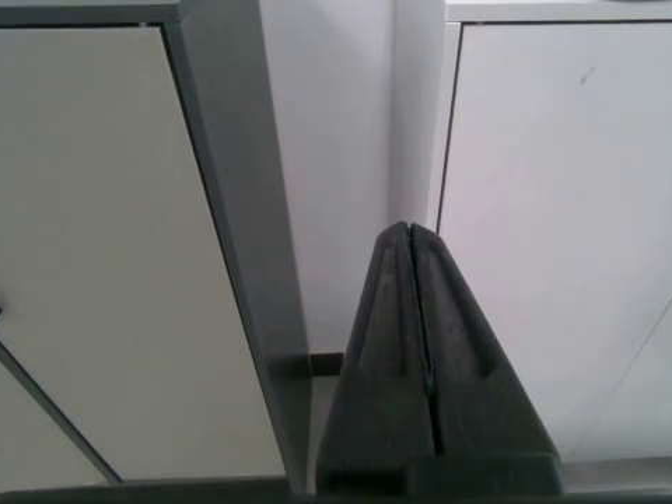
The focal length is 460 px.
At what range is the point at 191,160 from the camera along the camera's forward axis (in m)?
0.31

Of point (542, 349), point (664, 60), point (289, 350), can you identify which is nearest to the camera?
point (664, 60)

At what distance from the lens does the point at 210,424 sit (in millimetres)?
513

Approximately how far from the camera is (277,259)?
535mm

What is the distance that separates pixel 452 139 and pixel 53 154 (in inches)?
9.97

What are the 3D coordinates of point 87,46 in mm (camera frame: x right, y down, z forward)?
(-137, -113, 264)

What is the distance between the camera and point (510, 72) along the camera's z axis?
25.3 cm

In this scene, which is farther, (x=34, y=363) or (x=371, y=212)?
(x=371, y=212)

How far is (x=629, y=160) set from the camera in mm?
287

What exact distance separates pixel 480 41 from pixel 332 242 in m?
0.43

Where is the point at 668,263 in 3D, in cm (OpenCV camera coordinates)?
(26.7, 0.9, 34.5)

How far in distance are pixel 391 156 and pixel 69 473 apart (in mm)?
554

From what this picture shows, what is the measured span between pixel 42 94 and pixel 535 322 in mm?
397

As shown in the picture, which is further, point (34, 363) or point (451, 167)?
point (34, 363)

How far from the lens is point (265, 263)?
0.47 meters

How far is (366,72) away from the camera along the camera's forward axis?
0.50 m

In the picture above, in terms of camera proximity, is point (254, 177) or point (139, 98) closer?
point (139, 98)

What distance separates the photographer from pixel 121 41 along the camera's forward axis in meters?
0.26

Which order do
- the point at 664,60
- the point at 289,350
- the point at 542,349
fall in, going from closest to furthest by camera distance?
1. the point at 664,60
2. the point at 542,349
3. the point at 289,350

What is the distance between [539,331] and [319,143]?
0.33m

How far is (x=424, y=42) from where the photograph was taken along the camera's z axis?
30.1 centimetres

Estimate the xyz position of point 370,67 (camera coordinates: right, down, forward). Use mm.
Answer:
(38, -199, 495)

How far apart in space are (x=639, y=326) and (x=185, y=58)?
425 mm
